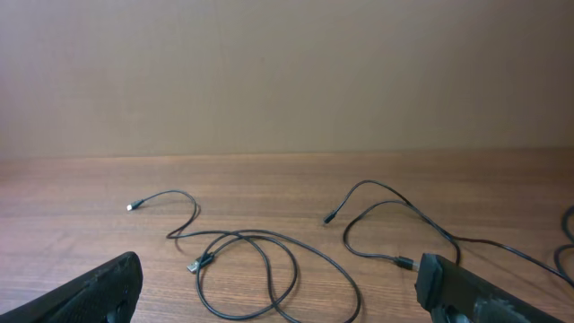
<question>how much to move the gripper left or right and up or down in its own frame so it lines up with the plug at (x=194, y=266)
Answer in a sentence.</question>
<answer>Aligning the claw with the plug at (x=194, y=266) in the gripper's frame takes 0.111m to the left and 0.193m down.</answer>
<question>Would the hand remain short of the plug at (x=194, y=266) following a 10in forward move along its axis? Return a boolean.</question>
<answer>False</answer>
